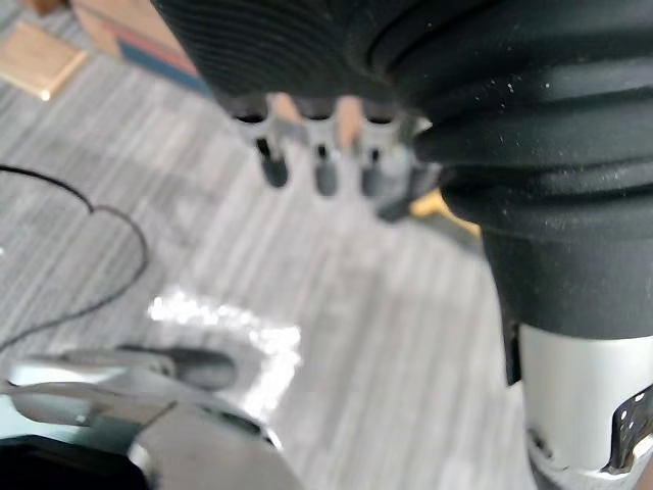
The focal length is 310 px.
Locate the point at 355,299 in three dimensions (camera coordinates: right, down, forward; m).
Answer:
(0.041, 0.092, 0.629)

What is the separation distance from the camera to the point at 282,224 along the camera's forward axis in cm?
61.0

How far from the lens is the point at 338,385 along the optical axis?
1.939ft

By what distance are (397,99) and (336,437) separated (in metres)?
0.626

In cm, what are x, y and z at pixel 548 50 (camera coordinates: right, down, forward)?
(3.2, -3.0, 4.6)

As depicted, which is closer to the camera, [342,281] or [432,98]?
[432,98]

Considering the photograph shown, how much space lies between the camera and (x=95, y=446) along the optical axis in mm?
139

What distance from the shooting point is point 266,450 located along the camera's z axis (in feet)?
0.608

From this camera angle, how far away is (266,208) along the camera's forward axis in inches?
23.91

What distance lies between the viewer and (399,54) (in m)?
0.062

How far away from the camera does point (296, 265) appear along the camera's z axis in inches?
23.74

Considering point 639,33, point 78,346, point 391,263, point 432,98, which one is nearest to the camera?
point 639,33

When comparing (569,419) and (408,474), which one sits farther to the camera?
(408,474)

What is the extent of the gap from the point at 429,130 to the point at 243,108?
0.070 m

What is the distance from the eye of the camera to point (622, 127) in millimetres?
45

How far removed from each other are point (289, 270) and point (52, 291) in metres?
0.378

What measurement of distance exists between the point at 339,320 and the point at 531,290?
0.557 m

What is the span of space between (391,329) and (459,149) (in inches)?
24.28

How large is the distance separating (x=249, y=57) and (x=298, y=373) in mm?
563

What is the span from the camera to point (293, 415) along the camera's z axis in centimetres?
55.6

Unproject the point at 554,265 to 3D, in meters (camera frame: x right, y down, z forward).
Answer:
(0.044, 0.002, 0.062)

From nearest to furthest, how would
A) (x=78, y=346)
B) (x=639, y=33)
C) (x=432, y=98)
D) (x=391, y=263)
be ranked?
(x=639, y=33) < (x=432, y=98) < (x=78, y=346) < (x=391, y=263)

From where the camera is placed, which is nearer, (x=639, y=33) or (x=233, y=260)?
(x=639, y=33)
